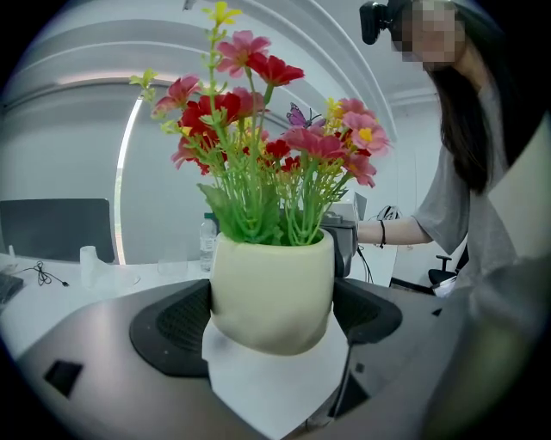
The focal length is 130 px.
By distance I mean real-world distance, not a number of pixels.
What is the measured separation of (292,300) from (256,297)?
0.070 feet

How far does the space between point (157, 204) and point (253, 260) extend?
806 mm

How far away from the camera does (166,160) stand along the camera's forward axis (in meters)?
0.551

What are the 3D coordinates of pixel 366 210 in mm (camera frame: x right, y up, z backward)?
(1143, 105, -1461)

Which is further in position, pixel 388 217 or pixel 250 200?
pixel 388 217

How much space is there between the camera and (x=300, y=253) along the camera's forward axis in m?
0.070

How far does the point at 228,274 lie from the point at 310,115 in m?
1.253

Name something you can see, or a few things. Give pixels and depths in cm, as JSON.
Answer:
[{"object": "cream pot", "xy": [271, 291], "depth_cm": 6.8}]

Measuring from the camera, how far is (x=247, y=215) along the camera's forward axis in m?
0.083

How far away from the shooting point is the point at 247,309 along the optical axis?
7.0 cm

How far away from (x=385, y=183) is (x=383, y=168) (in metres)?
0.230

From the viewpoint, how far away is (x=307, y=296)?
0.235 ft

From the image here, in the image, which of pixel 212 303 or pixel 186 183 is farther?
pixel 186 183

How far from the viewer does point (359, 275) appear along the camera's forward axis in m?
0.484

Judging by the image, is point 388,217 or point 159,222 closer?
point 159,222

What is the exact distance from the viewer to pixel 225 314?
7.7 cm

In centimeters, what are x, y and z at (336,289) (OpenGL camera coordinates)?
(4.8, -5.7, -9.2)

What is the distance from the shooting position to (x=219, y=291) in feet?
0.261
